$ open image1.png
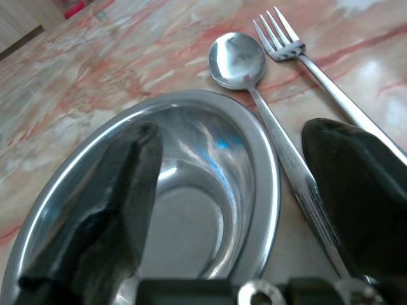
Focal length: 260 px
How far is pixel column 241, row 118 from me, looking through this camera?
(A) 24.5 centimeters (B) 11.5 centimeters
B
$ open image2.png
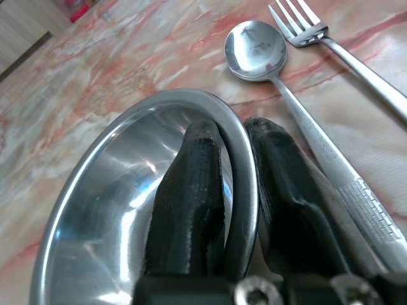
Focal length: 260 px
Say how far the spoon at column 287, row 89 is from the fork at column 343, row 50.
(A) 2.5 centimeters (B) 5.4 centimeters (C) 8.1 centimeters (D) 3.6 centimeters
D
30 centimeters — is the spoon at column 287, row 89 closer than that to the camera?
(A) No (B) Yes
B
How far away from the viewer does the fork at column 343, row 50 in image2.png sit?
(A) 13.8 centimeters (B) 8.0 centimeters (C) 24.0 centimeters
A
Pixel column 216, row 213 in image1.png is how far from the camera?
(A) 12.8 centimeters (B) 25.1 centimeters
A
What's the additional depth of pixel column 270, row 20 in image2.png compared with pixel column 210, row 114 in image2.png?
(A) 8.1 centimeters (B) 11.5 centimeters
A
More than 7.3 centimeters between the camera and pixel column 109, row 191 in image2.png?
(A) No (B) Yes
B
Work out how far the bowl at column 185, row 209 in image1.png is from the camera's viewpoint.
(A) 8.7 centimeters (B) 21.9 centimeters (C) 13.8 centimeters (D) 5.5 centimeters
C
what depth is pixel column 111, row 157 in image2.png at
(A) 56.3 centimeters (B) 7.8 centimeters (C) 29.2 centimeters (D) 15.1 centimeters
D
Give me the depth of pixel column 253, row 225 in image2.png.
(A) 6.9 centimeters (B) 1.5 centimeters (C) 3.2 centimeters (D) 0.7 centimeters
A
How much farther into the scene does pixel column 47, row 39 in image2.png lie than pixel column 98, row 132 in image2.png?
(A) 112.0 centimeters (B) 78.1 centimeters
B
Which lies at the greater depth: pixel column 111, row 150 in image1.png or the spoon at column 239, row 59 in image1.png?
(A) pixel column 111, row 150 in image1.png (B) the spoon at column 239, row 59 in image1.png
B
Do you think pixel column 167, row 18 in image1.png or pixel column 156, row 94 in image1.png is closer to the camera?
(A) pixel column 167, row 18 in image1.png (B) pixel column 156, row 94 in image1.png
B
